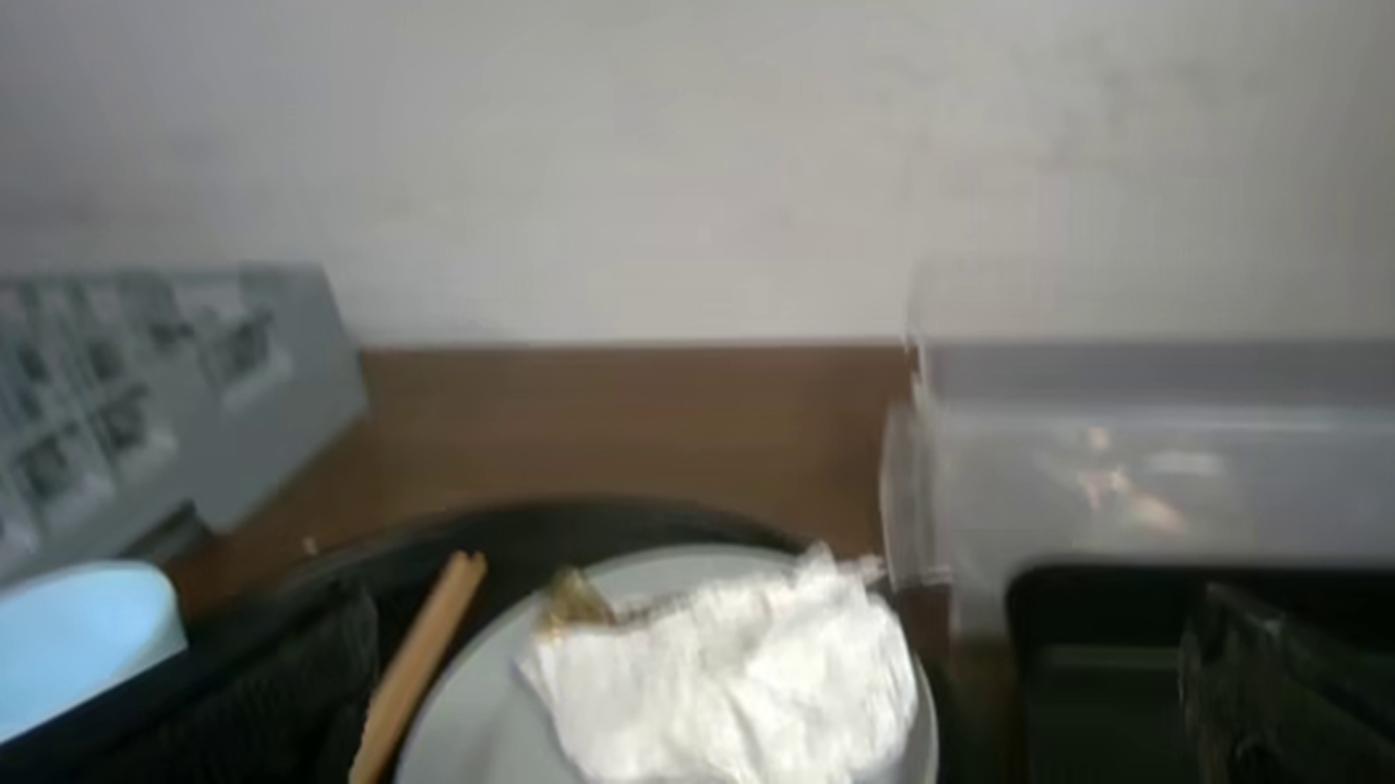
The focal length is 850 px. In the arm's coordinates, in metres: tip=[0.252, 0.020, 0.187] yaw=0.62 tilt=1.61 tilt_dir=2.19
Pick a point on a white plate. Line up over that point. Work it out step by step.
White plate: at (481, 740)
Where the gripper would land: below the picture
Offset right in the picture ≈ -0.129 m
Offset up in the picture ≈ 0.161 m
Picture right, in the arm's axes = (cos(yaw), sin(yaw)) = (cos(0.62), sin(0.62)) = (0.814, 0.581)
Picture up, in the arm's axes = (-sin(yaw), cos(yaw)) = (-0.581, 0.814)
Move = offset right × picture right + offset up × picture up = -0.129 × (0.814, 0.581) + 0.161 × (-0.581, 0.814) = (-0.199, 0.056) m
Target = tip + move = (0.252, 0.020) + (-0.199, 0.056) = (0.053, 0.076) m
Length of the move = √((-0.199)² + 0.056²) = 0.207 m
Lined up already (within 0.02 m)? 0.207 ≥ 0.02, so no
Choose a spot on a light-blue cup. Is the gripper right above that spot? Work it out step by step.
Light-blue cup: at (43, 643)
Where the gripper would land: below the picture
Offset right in the picture ≈ -0.258 m
Offset up in the picture ≈ 0.143 m
Picture right, in the arm's axes = (cos(yaw), sin(yaw)) = (cos(0.62), sin(0.62)) = (0.814, 0.581)
Picture up, in the arm's axes = (-sin(yaw), cos(yaw)) = (-0.581, 0.814)
Move = offset right × picture right + offset up × picture up = -0.258 × (0.814, 0.581) + 0.143 × (-0.581, 0.814) = (-0.293, -0.033) m
Target = tip + move = (0.252, 0.020) + (-0.293, -0.033) = (-0.041, -0.013) m
Length of the move = √((-0.293)² + (-0.033)²) = 0.295 m
Lined up (within 0.02 m)? 0.295 ≥ 0.02, so no
